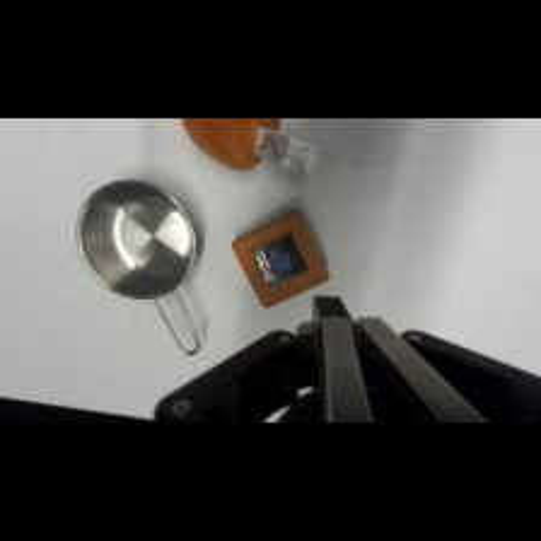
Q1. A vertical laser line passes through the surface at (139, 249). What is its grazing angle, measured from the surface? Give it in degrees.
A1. 88

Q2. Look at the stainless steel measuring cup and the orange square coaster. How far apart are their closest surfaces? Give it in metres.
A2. 0.042

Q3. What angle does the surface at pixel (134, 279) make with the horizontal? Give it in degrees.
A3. 70

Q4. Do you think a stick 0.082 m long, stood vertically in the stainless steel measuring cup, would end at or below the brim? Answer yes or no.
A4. No.

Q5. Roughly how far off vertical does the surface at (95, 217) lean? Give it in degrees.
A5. 13

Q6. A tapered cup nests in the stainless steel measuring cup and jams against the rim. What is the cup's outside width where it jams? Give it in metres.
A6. 0.126

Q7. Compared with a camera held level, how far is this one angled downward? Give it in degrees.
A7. 76

